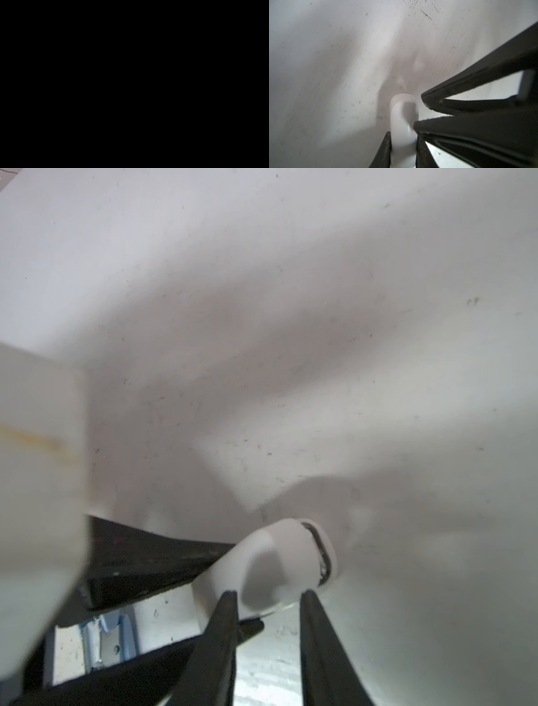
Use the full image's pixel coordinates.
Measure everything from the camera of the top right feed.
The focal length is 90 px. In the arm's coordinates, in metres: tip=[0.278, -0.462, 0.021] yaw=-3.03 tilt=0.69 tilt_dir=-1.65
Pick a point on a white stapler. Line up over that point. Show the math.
White stapler: pixel (403, 113)
Going straight down, the gripper lands at: (402, 136)
Offset right in the picture ≈ -0.003 m
Offset up in the picture ≈ 0.024 m
Picture right, in the arm's axes = (cos(yaw), sin(yaw)) = (cos(-3.03), sin(-3.03)) = (-0.994, -0.111)
Picture up, in the arm's axes = (-sin(yaw), cos(yaw)) = (0.111, -0.994)
Move = offset right × picture right + offset up × picture up = -0.003 × (-0.994, -0.111) + 0.024 × (0.111, -0.994) = (0.006, -0.024) m
Goal = tip + move = (0.278, -0.462) + (0.006, -0.024) = (0.284, -0.486) m
Length of the move = √(0.006² + (-0.024)²) = 0.025 m
Lined up already (within 0.02 m)? 0.025 ≥ 0.02, so no
